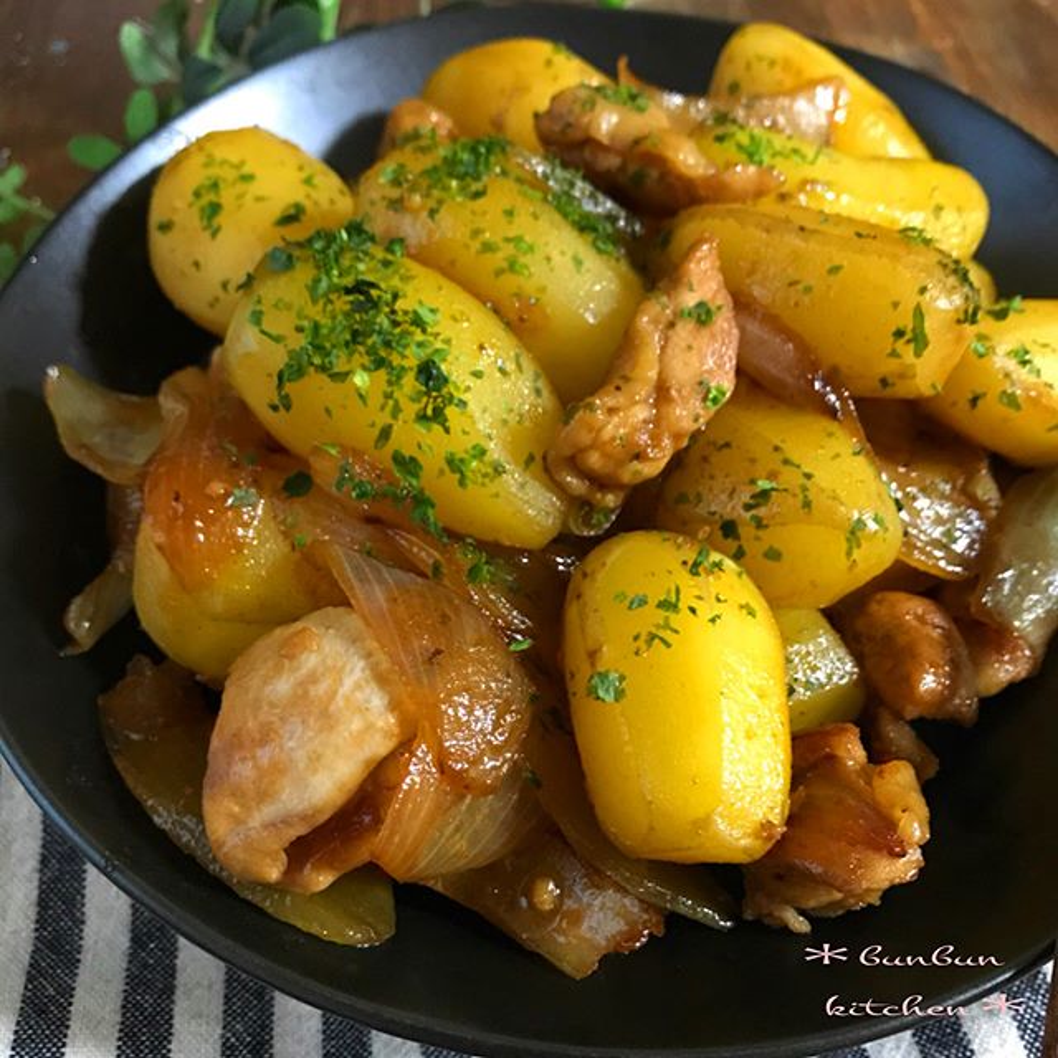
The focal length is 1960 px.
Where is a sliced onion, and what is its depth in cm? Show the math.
Position in the image: (172, 800)
Edge pixels: (109, 691), (361, 946)
Apparent size = sqrt((361 - 109)**2 + (946 - 691)**2) = 359 px
Real size ~ 5.4 cm
Depth = focal length * real size / apparent size = 1960 * 5.4 / 359 = 29.5 cm
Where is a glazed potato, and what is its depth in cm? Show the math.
Position in the image: (399, 382)
Edge pixels: (257, 273), (564, 508)
Apparent size = sqrt((564 - 257)**2 + (508 - 273)**2) = 387 px
Real size ~ 5.8 cm
Depth = focal length * real size / apparent size = 1960 * 5.8 / 387 = 29.4 cm
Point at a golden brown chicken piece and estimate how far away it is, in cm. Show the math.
Position in the image: (653, 387)
Edge pixels: (584, 500), (716, 252)
Apparent size = sqrt((716 - 584)**2 + (500 - 252)**2) = 281 px
Real size ~ 4.2 cm
Depth = focal length * real size / apparent size = 1960 * 4.2 / 281 = 29.3 cm
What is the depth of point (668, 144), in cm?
32.5
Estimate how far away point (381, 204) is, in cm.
31.4
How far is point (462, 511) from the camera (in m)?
0.292
